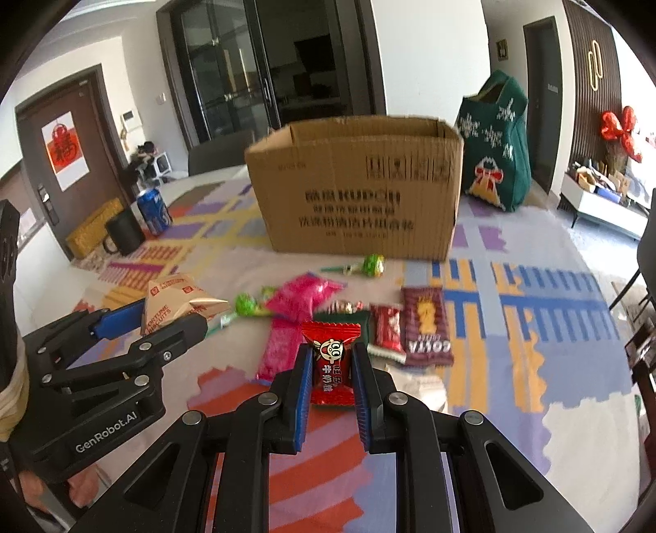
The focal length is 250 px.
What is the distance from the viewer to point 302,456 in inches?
6.29

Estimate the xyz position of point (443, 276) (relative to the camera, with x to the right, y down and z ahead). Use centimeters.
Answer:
(12.9, -0.7, 27.3)

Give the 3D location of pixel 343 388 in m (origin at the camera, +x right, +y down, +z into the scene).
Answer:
(0.006, 0.050, 0.111)

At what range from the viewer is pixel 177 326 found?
11.5 cm

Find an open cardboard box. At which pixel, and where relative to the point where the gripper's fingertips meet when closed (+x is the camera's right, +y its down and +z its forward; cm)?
(357, 189), offset (2.5, -13.2, 11.7)

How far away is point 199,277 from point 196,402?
0.654ft

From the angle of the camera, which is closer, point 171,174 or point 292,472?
point 292,472

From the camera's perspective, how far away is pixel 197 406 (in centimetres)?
19.7

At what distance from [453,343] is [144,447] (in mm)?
323

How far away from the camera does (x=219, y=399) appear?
0.660ft

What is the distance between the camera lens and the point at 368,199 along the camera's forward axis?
9.94 inches

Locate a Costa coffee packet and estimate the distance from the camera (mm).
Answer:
(427, 328), 219 mm

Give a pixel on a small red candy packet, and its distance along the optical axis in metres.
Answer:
(332, 363), 0.110 metres

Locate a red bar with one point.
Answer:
(388, 330)

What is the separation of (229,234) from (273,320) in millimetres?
242

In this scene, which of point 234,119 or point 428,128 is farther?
point 234,119

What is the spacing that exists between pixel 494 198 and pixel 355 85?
140.7 cm

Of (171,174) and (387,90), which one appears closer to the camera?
(387,90)

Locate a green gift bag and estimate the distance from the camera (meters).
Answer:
(496, 152), 0.301 meters

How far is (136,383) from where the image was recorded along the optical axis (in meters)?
0.067

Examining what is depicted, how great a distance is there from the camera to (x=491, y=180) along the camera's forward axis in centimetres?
32.7

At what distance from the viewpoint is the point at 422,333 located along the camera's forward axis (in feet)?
0.711
